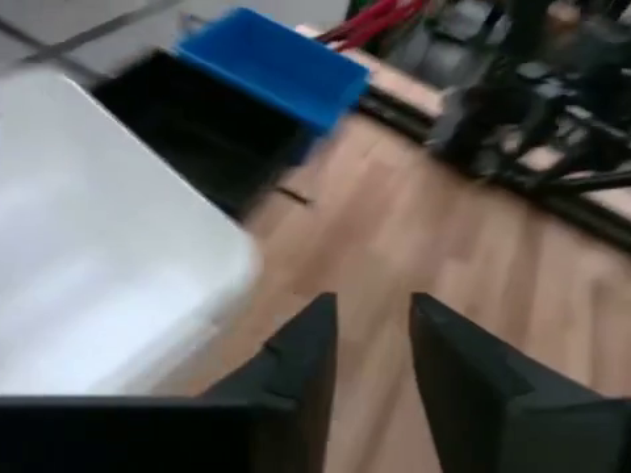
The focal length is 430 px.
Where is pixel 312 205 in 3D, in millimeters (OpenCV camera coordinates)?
(-4, -43, 595)

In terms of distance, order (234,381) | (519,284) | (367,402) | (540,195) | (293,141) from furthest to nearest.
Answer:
(540,195)
(519,284)
(367,402)
(293,141)
(234,381)

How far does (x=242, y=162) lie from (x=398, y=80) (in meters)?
0.541

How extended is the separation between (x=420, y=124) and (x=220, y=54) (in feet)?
1.418

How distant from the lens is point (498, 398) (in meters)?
0.058

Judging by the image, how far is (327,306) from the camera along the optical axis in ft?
0.318

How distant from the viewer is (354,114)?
0.737 meters

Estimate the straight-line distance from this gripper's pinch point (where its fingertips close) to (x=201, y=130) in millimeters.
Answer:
332

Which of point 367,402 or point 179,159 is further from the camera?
point 367,402

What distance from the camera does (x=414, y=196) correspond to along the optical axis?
0.650m

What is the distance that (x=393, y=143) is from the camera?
0.713m

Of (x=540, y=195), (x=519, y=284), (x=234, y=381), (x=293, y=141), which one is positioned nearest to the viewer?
(x=234, y=381)

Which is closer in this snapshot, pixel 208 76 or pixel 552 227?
pixel 208 76

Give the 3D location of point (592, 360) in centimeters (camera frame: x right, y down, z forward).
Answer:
(36.9, 16.5, 54.0)

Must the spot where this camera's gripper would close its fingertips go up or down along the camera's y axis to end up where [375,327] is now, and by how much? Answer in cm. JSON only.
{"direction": "down", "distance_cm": 8.9}

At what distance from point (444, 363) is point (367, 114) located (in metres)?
0.710

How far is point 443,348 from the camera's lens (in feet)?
0.256

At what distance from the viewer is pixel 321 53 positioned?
1.389 ft

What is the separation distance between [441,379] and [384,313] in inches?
17.57

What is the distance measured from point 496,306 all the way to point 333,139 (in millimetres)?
354

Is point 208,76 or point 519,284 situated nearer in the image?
point 208,76

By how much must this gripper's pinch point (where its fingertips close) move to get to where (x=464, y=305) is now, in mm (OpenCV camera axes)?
(181, 71, 441)

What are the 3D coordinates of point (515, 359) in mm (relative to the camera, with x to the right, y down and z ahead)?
(33, 20, 68)

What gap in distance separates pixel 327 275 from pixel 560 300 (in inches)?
13.57

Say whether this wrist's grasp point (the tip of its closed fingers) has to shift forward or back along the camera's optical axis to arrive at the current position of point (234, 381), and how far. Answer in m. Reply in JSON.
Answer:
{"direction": "back", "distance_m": 0.046}

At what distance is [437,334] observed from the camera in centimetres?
8.1

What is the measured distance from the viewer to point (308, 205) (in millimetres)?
594
